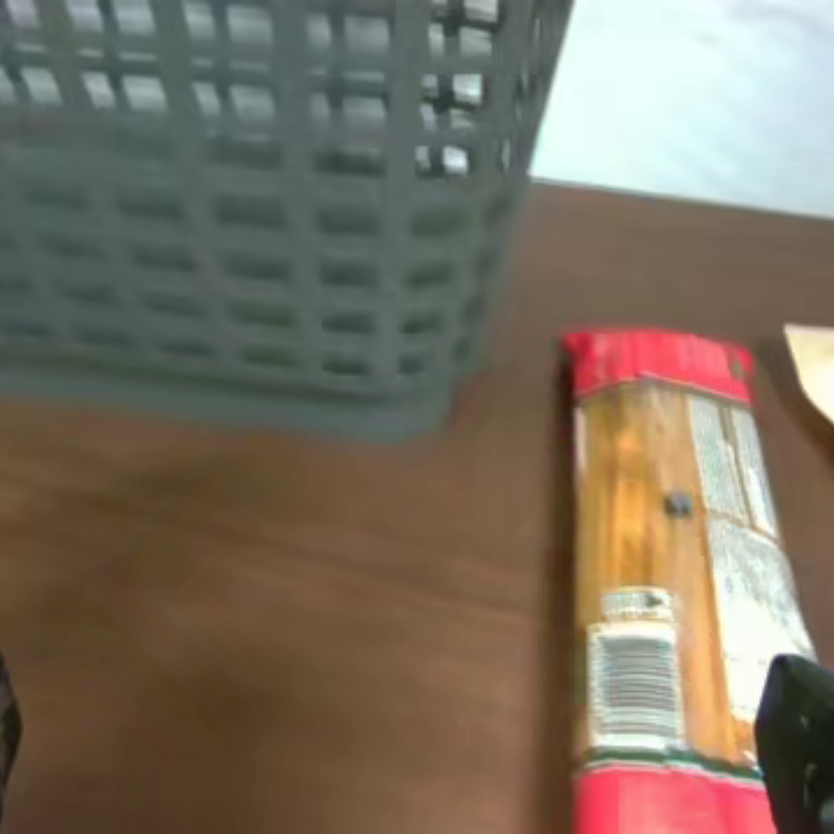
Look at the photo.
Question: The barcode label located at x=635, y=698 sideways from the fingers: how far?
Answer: right 7.6 centimeters

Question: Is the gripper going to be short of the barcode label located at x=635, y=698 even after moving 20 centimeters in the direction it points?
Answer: no

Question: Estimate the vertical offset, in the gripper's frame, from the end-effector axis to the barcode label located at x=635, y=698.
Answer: down 10.5 centimeters

